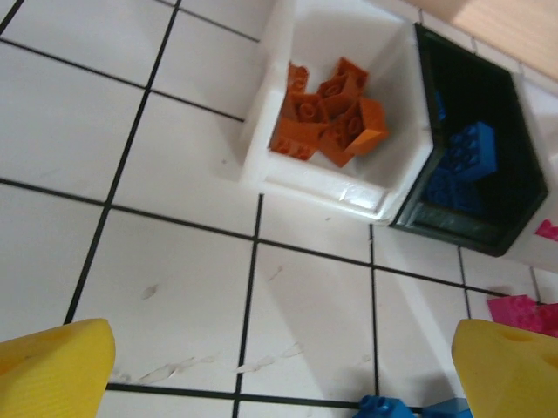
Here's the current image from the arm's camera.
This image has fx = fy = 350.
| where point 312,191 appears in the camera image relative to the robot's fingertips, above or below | Above. |
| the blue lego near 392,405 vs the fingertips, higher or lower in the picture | Lower. |
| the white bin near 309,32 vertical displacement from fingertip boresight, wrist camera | Up 3 inches. |
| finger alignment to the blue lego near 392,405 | Right 3 inches; down 5 inches. |
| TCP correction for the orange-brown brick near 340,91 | Right 2 inches; up 1 inch. |
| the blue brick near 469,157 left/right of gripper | Right. |
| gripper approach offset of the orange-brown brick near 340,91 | 10 inches. |
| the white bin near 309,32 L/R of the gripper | Right. |
